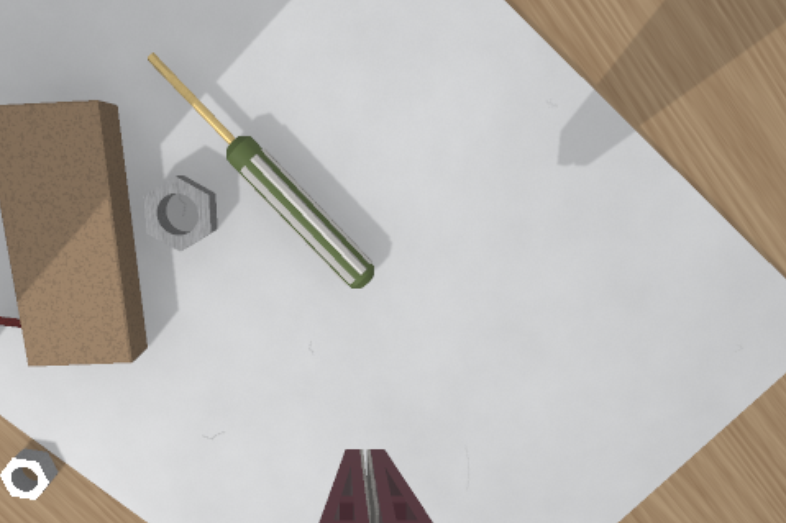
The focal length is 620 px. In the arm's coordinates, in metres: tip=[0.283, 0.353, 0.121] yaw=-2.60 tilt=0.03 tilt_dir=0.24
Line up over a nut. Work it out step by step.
Nut: at (161, 218)
Spot straight below the gripper: (357, 357)
Offset right in the image ≈ -0.080 m
Offset up in the image ≈ 0.061 m
Image right, in the arm's axes = (cos(yaw), sin(yaw)) = (cos(-2.60), sin(-2.60)) = (-0.857, -0.516)
Image up, in the arm's axes = (-sin(yaw), cos(yaw)) = (0.516, -0.857)
Move = offset right · image right + offset up · image up = -0.080 · (-0.857, -0.516) + 0.061 · (0.516, -0.857) = (0.100, -0.011) m
Target = tip + move = (0.283, 0.353) + (0.100, -0.011) = (0.383, 0.342) m
Length of the move = √(0.100² + (-0.011)²) = 0.101 m
Lined up already (within 0.02 m)? 0.101 ≥ 0.02, so no
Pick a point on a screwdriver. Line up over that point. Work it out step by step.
Screwdriver: at (284, 195)
Spot straight below the gripper: (357, 357)
Offset right in the image ≈ -0.029 m
Offset up in the image ≈ 0.070 m
Image right, in the arm's axes = (cos(yaw), sin(yaw)) = (cos(-2.60), sin(-2.60)) = (-0.857, -0.516)
Image up, in the arm's axes = (-sin(yaw), cos(yaw)) = (0.516, -0.857)
Move = offset right · image right + offset up · image up = -0.029 · (-0.857, -0.516) + 0.070 · (0.516, -0.857) = (0.061, -0.045) m
Target = tip + move = (0.283, 0.353) + (0.061, -0.045) = (0.344, 0.308) m
Length of the move = √(0.061² + (-0.045)²) = 0.076 m
Lined up already (within 0.02 m)? 0.076 ≥ 0.02, so no
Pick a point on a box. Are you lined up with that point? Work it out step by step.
Box: at (68, 230)
Spot straight below the gripper: (357, 357)
Offset right in the image ≈ -0.113 m
Offset up in the image ≈ 0.057 m
Image right, in the arm's axes = (cos(yaw), sin(yaw)) = (cos(-2.60), sin(-2.60)) = (-0.857, -0.516)
Image up, in the arm's axes = (-sin(yaw), cos(yaw)) = (0.516, -0.857)
Move = offset right · image right + offset up · image up = -0.113 · (-0.857, -0.516) + 0.057 · (0.516, -0.857) = (0.126, 0.009) m
Target = tip + move = (0.283, 0.353) + (0.126, 0.009) = (0.409, 0.362) m
Length of the move = √(0.126² + 0.009²) = 0.126 m
Lined up (within 0.02 m)? 0.126 ≥ 0.02, so no
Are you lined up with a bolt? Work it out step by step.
Bolt: at (0, 320)
Spot straight below the gripper: (357, 357)
Offset right in the image ≈ -0.154 m
Offset up in the image ≈ 0.017 m
Image right, in the arm's axes = (cos(yaw), sin(yaw)) = (cos(-2.60), sin(-2.60)) = (-0.857, -0.516)
Image up, in the arm's axes = (-sin(yaw), cos(yaw)) = (0.516, -0.857)
Move = offset right · image right + offset up · image up = -0.154 · (-0.857, -0.516) + 0.017 · (0.516, -0.857) = (0.141, 0.065) m
Target = tip + move = (0.283, 0.353) + (0.141, 0.065) = (0.424, 0.418) m
Length of the move = √(0.141² + 0.065²) = 0.155 m
Lined up (within 0.02 m)? 0.155 ≥ 0.02, so no
